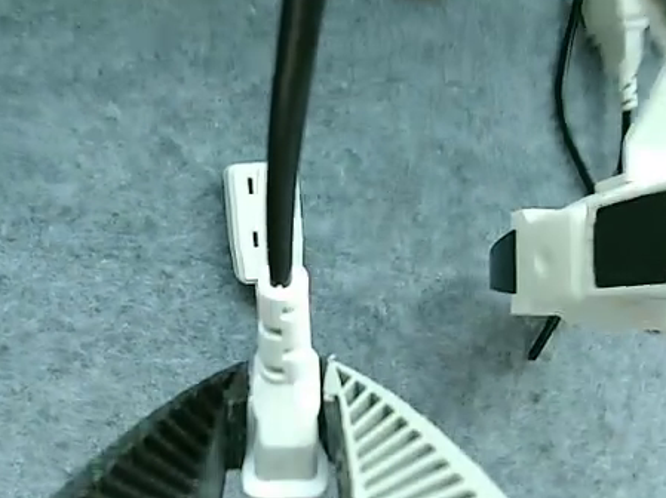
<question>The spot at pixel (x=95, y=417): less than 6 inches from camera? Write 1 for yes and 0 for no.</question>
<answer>0</answer>
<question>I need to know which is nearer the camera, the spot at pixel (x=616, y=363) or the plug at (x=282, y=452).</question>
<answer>That would be the plug at (x=282, y=452).</answer>
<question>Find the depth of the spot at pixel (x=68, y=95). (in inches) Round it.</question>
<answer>11 inches, roughly.</answer>
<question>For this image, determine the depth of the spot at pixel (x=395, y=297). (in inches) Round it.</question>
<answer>Looks like 12 inches.</answer>
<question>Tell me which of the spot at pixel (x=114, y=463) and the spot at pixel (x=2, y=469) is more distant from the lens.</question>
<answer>My answer is the spot at pixel (x=2, y=469).</answer>
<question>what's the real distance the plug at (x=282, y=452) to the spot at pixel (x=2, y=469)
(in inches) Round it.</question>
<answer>About 8 inches apart.</answer>
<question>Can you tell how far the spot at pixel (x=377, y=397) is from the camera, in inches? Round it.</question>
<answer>Roughly 5 inches from the viewpoint.</answer>
